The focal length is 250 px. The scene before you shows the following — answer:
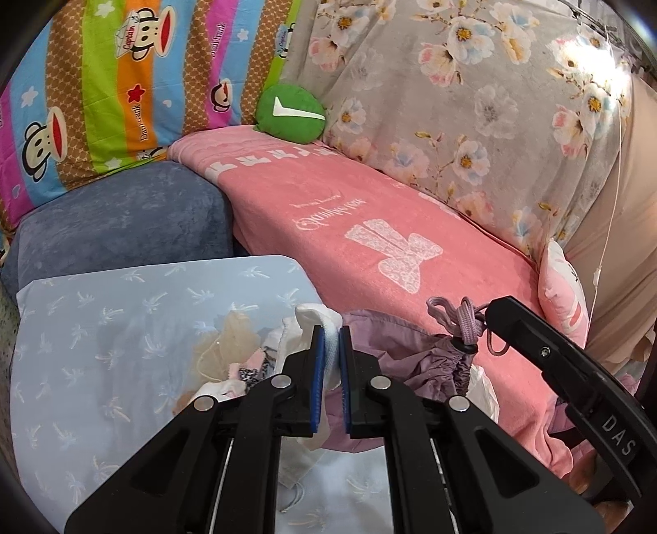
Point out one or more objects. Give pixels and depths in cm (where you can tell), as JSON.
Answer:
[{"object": "light-blue pillow", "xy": [123, 337], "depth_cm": 28.4}, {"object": "white crumpled tissue", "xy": [312, 325]}, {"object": "purple drawstring bag", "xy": [403, 357]}]

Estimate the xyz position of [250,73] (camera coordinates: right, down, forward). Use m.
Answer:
(-0.362, -0.844, 0.809)

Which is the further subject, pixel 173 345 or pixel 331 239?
pixel 331 239

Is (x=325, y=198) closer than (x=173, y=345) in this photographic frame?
No

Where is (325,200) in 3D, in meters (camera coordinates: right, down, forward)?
(-0.025, -0.194, 0.705)

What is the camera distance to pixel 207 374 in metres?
0.271

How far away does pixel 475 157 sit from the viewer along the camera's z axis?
0.794 metres

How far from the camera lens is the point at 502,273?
0.699m

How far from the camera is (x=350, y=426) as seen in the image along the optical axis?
63mm

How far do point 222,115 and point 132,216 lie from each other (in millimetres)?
626

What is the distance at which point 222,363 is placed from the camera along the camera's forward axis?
0.287 meters

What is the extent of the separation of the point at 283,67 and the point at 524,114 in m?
1.077

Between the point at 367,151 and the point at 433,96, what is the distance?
16.37 inches

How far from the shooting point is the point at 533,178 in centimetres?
68.5

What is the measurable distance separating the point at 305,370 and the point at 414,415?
4.2cm

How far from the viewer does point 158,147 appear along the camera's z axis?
716 millimetres

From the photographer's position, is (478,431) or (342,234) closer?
(478,431)

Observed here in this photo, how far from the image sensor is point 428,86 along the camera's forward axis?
2.440 ft
